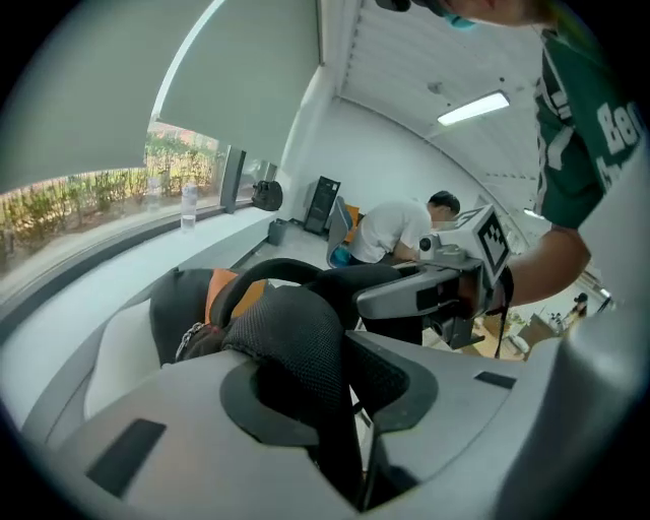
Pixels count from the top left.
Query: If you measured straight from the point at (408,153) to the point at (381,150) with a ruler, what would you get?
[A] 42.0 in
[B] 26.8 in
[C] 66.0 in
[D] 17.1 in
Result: [B] 26.8 in
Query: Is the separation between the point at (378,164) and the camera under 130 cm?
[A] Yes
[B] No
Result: [B] No
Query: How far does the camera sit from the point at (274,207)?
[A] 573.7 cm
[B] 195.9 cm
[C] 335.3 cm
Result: [B] 195.9 cm
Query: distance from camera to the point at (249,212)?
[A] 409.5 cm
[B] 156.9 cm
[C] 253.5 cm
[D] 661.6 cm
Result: [B] 156.9 cm
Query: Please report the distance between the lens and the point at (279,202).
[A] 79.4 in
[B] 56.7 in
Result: [A] 79.4 in
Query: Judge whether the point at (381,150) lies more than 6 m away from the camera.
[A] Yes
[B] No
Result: [B] No
